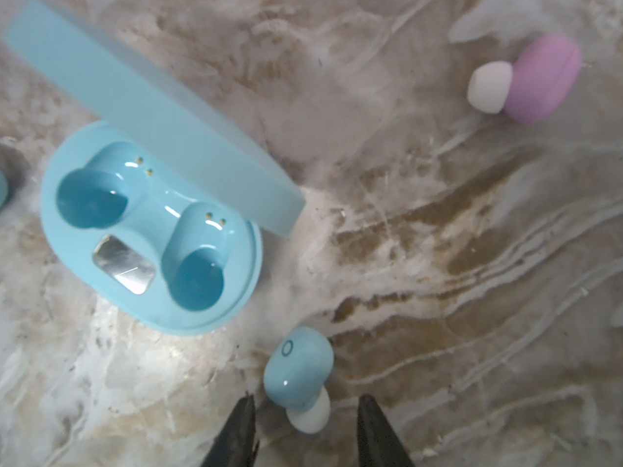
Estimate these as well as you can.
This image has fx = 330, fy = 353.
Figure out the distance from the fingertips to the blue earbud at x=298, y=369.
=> It's 1.6 centimetres.
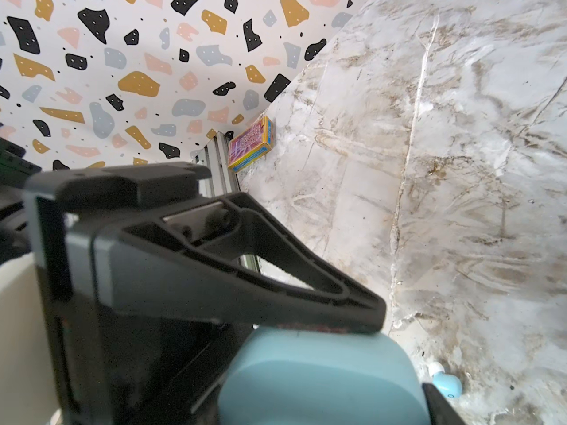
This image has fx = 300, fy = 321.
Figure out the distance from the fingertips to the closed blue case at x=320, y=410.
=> It's 1.6 centimetres.
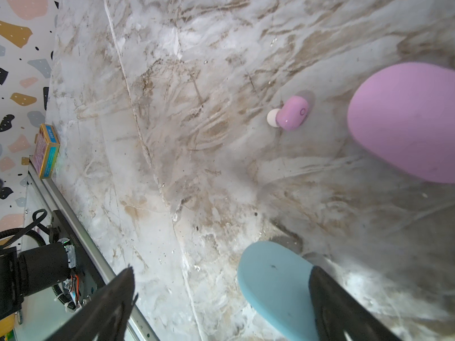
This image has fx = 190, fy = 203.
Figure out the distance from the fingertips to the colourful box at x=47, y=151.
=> It's 44.1 centimetres.
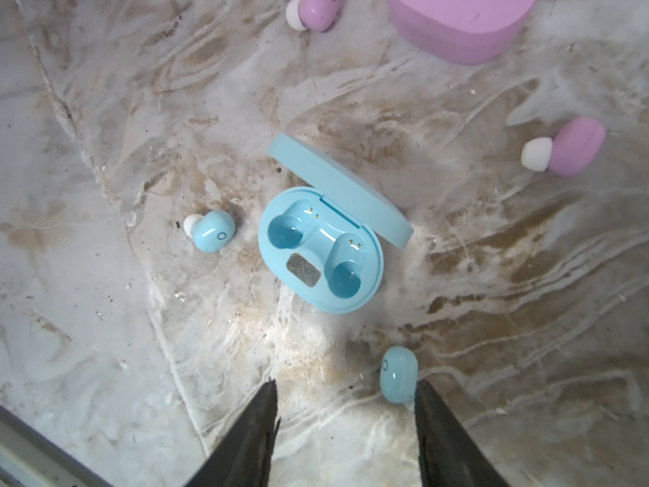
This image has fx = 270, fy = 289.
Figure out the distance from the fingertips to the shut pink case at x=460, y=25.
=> It's 13.3 centimetres.
